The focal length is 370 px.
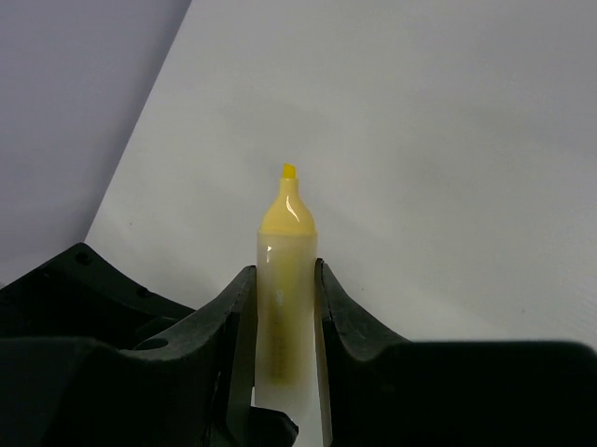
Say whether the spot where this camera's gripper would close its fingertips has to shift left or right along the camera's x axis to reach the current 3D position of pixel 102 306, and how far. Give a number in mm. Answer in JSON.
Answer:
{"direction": "left", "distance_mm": 86}

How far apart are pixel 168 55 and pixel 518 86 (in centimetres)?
44.2

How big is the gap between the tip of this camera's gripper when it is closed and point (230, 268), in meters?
0.202

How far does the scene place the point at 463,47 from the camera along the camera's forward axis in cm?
24.8

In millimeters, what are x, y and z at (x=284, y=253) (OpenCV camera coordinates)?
(-6, 10, 140)

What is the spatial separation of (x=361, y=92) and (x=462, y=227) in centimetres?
13.6

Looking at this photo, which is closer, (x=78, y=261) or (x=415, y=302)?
(x=78, y=261)

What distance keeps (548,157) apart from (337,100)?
16.2cm

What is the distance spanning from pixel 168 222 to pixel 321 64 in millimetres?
236

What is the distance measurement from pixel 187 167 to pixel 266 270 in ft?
1.009

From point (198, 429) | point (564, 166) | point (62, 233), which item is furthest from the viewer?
point (62, 233)

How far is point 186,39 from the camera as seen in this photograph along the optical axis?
0.478m

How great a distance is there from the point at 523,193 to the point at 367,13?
198 mm

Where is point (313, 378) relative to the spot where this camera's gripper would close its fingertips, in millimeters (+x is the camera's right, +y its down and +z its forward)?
(11, 43, 1)

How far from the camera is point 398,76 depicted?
0.897ft

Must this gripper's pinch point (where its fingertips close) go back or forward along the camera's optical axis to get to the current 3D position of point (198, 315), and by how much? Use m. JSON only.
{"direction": "back", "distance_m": 0.055}

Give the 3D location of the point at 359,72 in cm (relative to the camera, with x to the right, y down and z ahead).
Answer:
(4.8, -12.5, 29.7)

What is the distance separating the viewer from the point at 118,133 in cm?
53.2

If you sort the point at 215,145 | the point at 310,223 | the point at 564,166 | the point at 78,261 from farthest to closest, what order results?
1. the point at 215,145
2. the point at 564,166
3. the point at 78,261
4. the point at 310,223

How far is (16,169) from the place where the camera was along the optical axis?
1.544 ft

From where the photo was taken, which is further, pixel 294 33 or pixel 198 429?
pixel 294 33

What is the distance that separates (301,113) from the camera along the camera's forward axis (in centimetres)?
32.6

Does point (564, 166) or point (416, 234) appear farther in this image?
point (416, 234)

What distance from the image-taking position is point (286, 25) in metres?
0.363

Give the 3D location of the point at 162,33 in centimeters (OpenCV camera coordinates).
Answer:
(-19.2, -27.0, 50.9)

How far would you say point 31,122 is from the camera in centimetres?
45.8

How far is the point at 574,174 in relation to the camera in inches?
7.71
